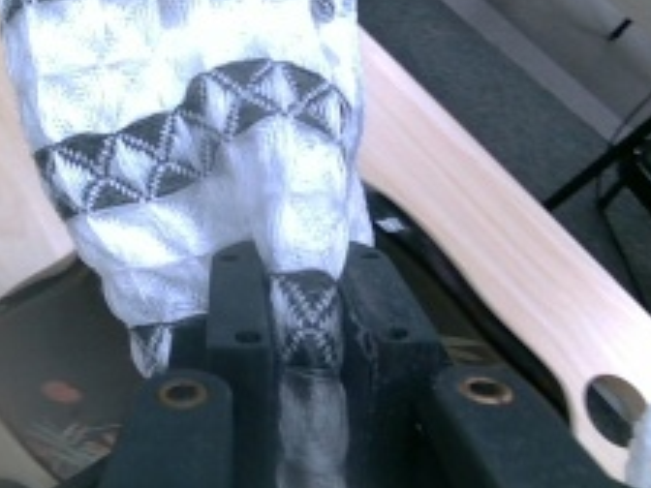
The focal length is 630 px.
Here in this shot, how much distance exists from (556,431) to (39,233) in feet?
1.236

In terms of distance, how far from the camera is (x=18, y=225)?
1.247 ft

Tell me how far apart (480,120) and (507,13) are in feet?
1.341

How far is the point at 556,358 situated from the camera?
1.472ft

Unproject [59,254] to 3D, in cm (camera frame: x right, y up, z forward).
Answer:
(-16.8, -0.6, 37.9)

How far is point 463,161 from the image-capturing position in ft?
1.708

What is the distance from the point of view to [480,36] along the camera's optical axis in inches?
62.86

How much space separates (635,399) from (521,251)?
0.123m

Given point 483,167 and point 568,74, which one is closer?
point 483,167

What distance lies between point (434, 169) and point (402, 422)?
443 mm

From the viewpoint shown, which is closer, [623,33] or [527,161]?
[527,161]

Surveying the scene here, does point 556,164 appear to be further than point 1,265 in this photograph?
Yes

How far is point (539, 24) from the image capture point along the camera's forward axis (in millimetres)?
1687

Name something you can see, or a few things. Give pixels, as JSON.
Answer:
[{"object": "cloth", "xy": [190, 94]}]

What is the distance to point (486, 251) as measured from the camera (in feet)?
1.575

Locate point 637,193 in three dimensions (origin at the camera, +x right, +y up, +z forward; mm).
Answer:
(442, 72, 975)

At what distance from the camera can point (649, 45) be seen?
176.6 centimetres

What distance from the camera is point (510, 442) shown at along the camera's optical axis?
2.52 inches
